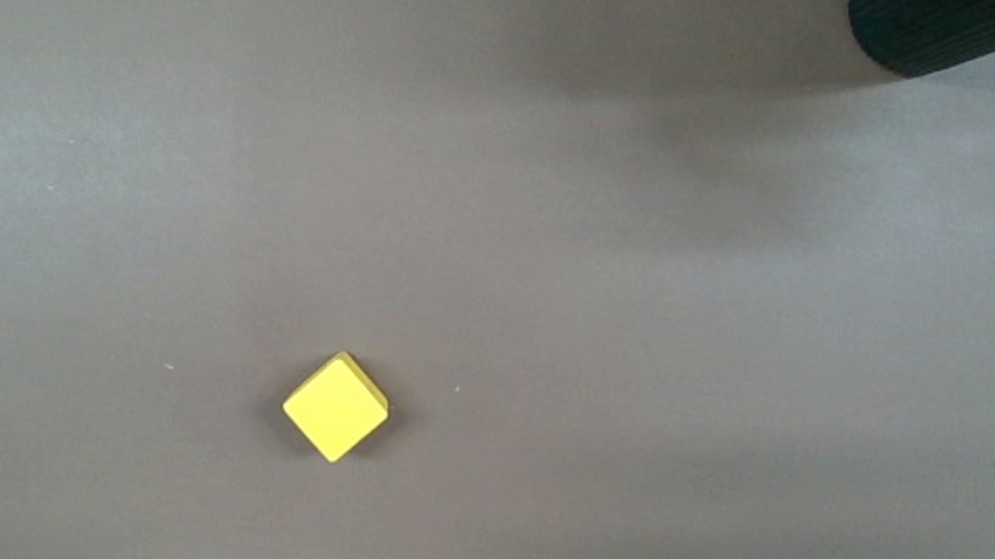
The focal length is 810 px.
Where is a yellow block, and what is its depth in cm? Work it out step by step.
Pixel: (338, 405)
Edge pixels: (305, 435), (368, 380)
Size in the image = sqrt((368 - 305)**2 + (435 - 380)**2) = 84 px
Real size ~ 5.3 cm
Depth = focal length * real size / size in the image = 810 * 5.3 / 84 = 51.1 cm
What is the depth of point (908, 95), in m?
0.530
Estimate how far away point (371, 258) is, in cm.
55.0
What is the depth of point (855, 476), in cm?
56.4
